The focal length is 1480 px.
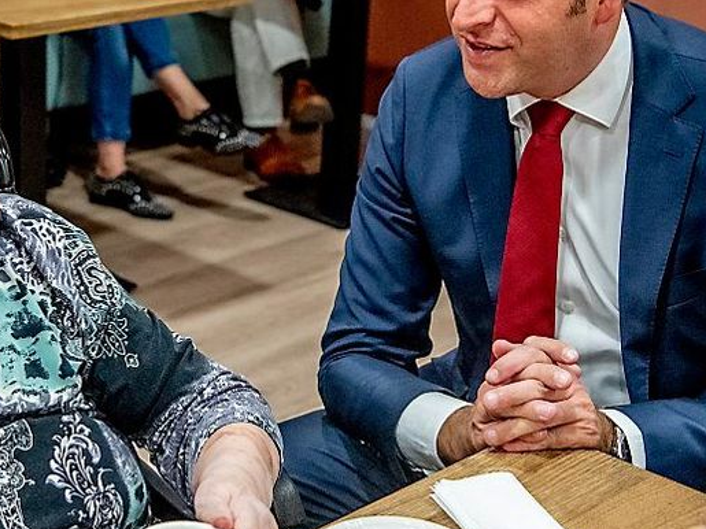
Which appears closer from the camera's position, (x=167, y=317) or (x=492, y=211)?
(x=492, y=211)

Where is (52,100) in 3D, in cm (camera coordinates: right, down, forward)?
(-99, -54, 486)

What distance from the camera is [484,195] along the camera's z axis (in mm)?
1994

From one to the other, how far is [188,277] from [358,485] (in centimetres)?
226

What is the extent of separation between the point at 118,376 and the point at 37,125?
233 centimetres

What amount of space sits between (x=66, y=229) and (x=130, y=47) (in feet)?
10.7

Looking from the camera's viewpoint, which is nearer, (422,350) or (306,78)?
(422,350)

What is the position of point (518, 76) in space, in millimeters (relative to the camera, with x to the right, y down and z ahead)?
(210, -239, 1897)

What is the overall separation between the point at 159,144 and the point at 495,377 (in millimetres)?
3914

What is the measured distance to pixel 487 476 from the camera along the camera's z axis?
157cm

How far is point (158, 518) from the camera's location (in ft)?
5.71

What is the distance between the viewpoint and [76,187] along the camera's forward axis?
4.95 metres

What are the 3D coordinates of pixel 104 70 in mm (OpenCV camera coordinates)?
(-796, -623, 4715)

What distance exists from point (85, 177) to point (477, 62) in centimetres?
332

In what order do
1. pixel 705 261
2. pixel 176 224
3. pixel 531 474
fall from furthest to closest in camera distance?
pixel 176 224, pixel 705 261, pixel 531 474

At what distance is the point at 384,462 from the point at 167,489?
0.40 m

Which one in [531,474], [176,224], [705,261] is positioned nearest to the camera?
[531,474]

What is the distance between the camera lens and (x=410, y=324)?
2080mm

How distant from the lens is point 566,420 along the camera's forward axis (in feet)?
5.52

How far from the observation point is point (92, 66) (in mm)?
4752

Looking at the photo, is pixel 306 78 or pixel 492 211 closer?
pixel 492 211

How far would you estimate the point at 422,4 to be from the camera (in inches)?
213

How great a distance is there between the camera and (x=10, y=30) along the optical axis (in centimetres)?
342
